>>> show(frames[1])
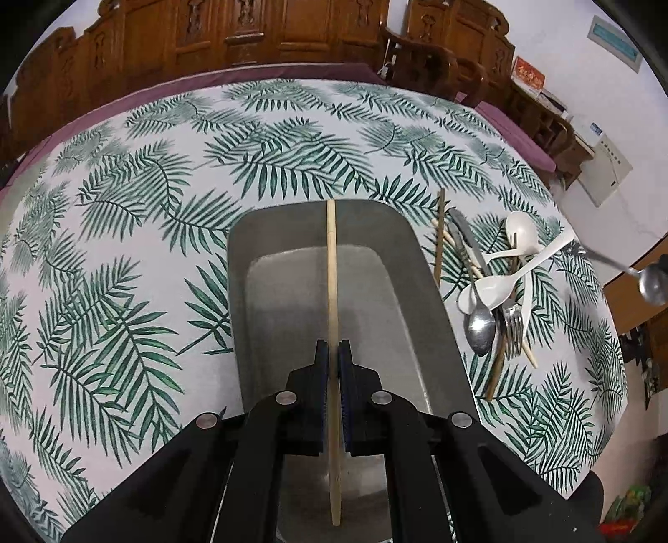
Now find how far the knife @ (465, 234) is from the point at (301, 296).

190 millimetres.

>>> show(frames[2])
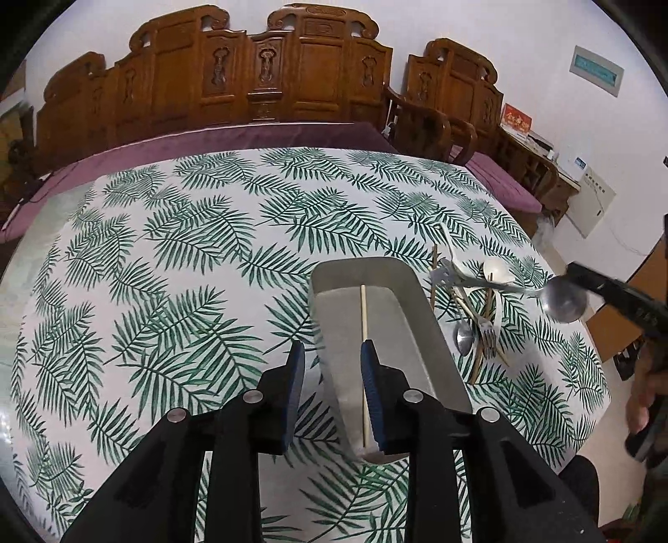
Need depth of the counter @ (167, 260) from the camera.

314 millimetres.

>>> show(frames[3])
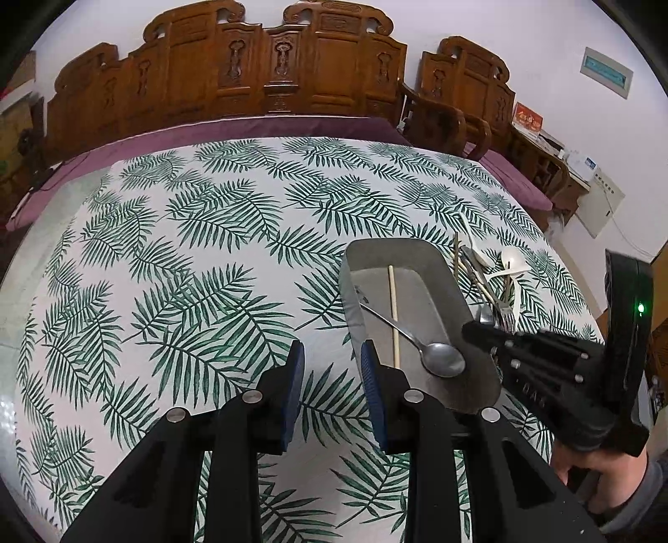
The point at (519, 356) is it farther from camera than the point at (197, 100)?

Nope.

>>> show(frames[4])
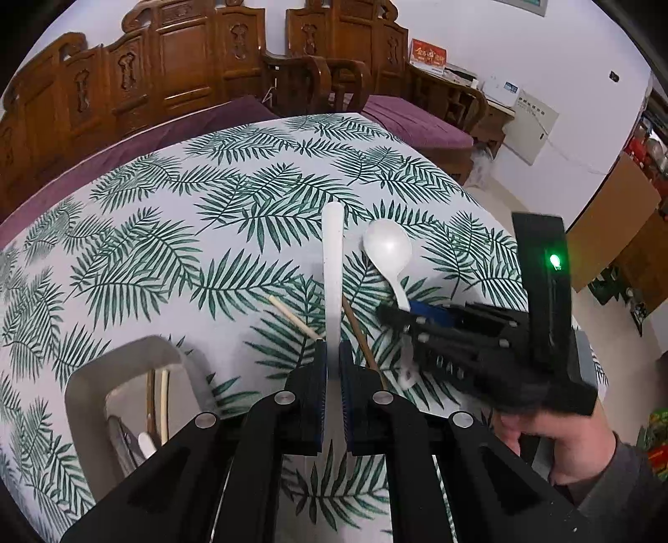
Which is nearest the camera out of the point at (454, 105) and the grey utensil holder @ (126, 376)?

The grey utensil holder @ (126, 376).

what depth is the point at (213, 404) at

160 millimetres.

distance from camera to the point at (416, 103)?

1100 millimetres.

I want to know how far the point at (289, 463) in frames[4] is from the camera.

155 millimetres.

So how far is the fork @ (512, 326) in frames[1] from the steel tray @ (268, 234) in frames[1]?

228 millimetres.

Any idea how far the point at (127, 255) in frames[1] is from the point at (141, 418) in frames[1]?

148 millimetres.

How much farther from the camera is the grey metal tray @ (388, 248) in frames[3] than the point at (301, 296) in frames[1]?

113 millimetres.

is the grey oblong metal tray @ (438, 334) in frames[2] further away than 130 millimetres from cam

Yep.

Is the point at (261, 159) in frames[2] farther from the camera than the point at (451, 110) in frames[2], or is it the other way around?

The point at (451, 110) in frames[2].

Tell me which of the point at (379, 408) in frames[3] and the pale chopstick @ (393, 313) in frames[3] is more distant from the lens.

The pale chopstick @ (393, 313) in frames[3].

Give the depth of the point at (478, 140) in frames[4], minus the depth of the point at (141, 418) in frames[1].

1022 millimetres.

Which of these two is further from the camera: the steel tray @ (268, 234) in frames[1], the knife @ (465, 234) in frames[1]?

The knife.

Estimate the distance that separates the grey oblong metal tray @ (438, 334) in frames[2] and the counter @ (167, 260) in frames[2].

367 millimetres.

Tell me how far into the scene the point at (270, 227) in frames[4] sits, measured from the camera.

282 millimetres.

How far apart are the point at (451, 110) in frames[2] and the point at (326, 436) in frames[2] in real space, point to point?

1599 millimetres.

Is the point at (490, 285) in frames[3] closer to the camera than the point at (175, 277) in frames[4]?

Nope.

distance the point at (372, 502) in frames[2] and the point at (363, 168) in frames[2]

606 millimetres.

